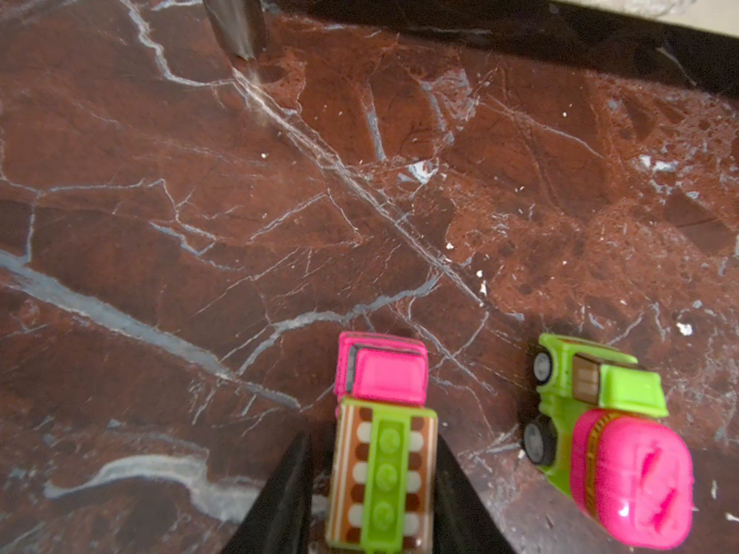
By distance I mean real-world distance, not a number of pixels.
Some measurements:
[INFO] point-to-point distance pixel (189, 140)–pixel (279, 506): 5.0 inches
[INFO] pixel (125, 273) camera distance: 4.4 inches
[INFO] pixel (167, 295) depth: 4.4 inches
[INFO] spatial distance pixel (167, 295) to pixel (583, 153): 7.2 inches
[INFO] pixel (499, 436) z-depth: 4.3 inches
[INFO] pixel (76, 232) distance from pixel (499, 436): 6.6 inches
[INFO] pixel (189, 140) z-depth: 5.0 inches
